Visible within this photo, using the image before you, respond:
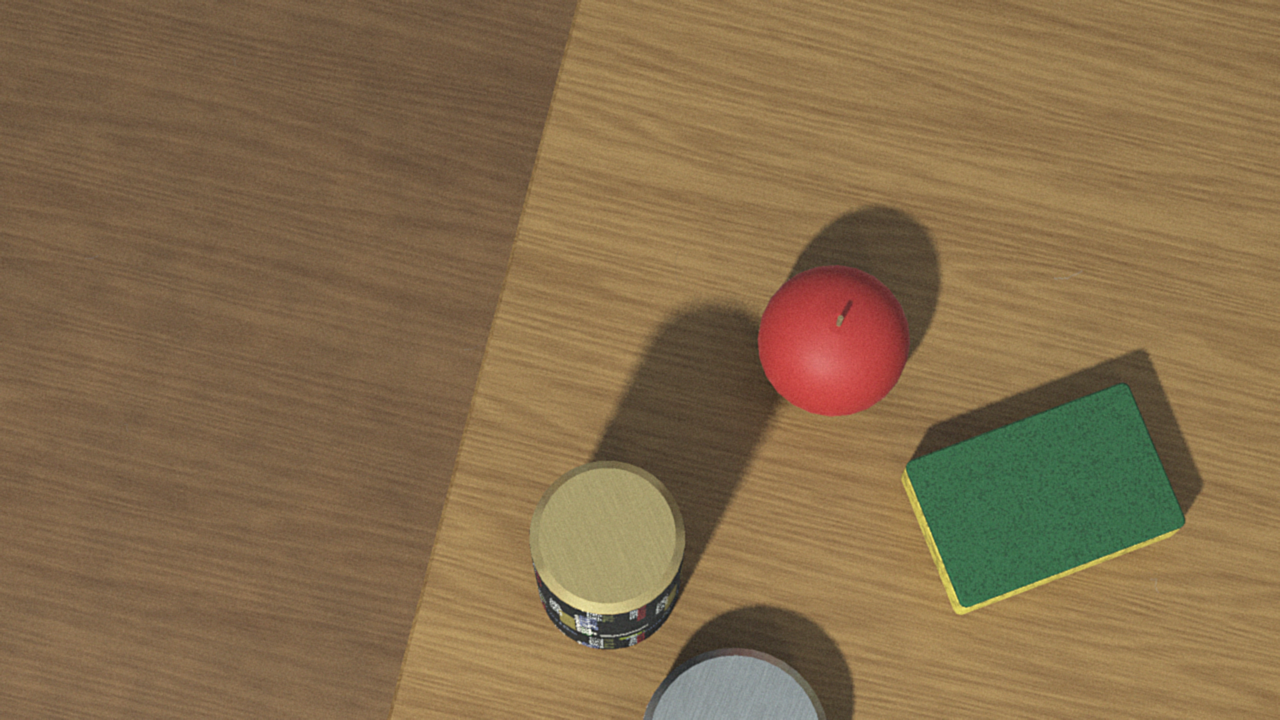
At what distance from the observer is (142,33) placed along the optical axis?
2.24 meters

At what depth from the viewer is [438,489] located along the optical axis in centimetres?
215.8

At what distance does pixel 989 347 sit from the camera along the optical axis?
1321 millimetres

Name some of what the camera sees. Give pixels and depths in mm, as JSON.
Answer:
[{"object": "sponge", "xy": [1042, 498], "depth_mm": 1275}]

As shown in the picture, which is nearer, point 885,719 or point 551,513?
point 551,513

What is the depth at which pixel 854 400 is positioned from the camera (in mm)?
1268

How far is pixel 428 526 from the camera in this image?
7.057 ft

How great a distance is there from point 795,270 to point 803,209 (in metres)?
0.03

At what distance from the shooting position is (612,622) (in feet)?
3.92

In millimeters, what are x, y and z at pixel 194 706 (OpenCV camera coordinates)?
(-339, 264, 2118)

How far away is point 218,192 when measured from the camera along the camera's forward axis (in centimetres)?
221.2

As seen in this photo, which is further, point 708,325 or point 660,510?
point 708,325

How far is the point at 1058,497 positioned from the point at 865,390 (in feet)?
0.34

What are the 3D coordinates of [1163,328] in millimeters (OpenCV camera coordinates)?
(249, -15, 1323)

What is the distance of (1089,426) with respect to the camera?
50.53 inches

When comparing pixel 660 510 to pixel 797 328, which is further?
pixel 797 328

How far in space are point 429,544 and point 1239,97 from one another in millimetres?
956

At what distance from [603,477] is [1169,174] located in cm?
34.4
